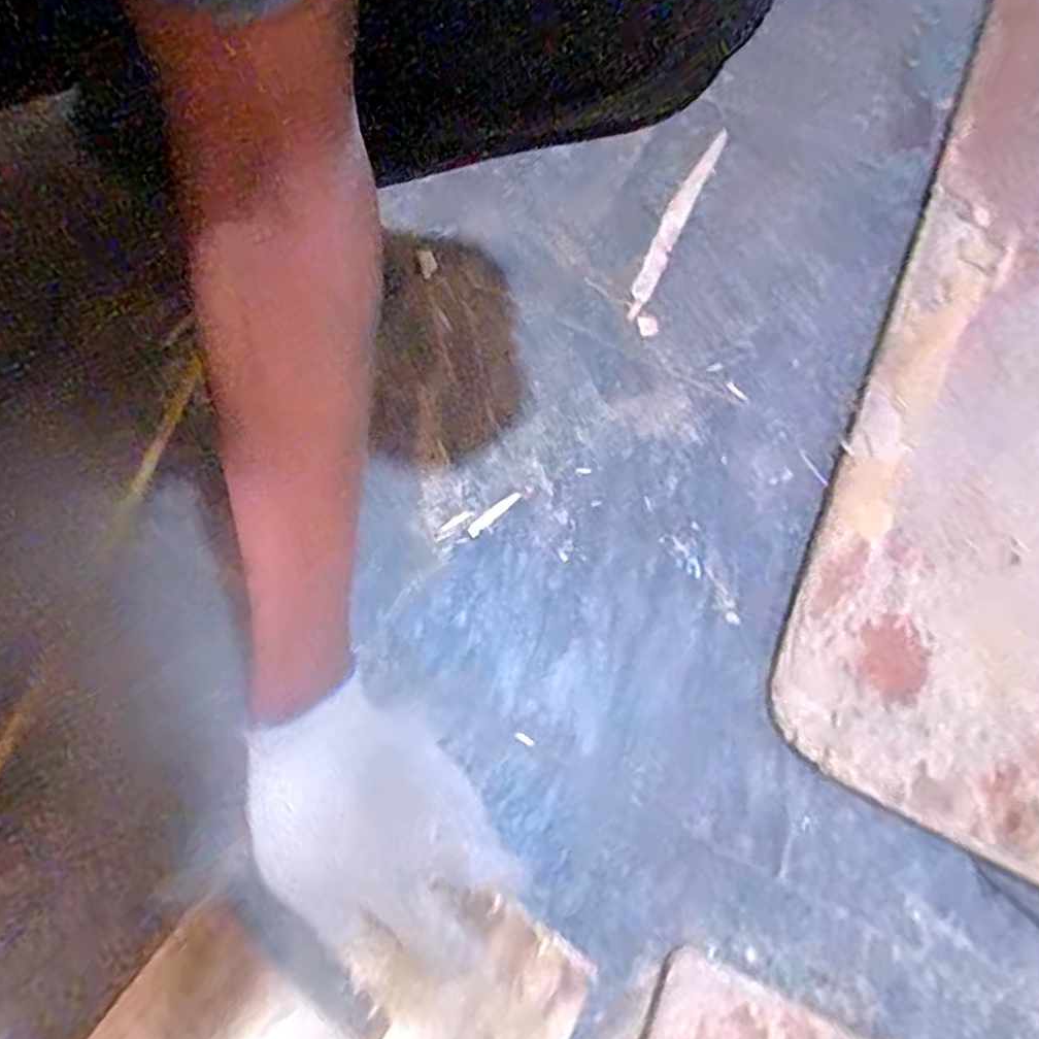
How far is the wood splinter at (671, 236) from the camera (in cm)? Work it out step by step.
Endpoints: (720, 129), (642, 336)
True size ≈ 19.4 cm
Apparent size = √((720 − 642)² + (336 − 129)²) = 221 px
Focal length ≈ 790 px
Distance = focal length × true size / apparent size = 790 × 19.4 / 221 = 69.3 cm
